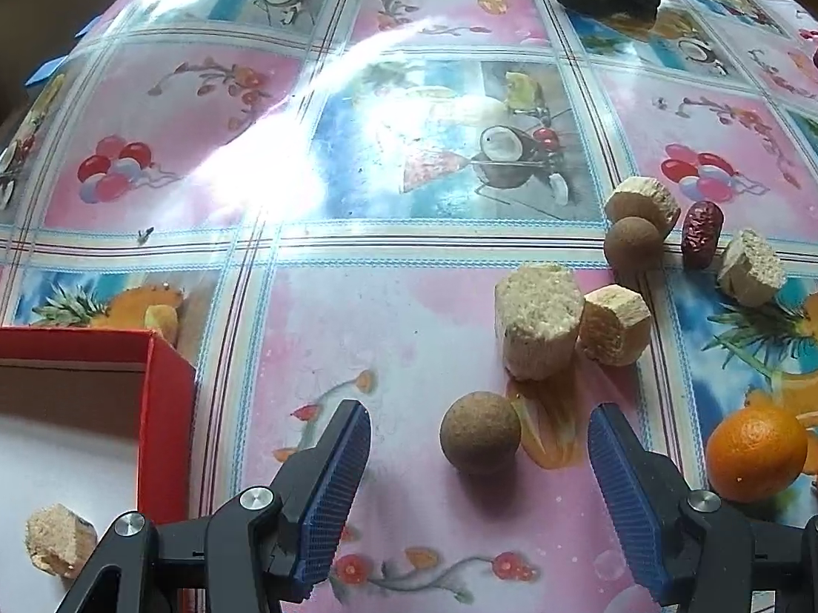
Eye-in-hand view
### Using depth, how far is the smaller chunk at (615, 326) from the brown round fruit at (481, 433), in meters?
About 0.051m, straight-line.

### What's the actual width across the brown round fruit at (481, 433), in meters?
The brown round fruit at (481, 433): about 0.022m.

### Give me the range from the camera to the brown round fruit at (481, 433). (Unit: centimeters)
About 11.8cm from the camera.

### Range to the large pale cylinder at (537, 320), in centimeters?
It's about 12.7cm away.

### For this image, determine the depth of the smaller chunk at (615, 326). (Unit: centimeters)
I'd estimate 13.3cm.

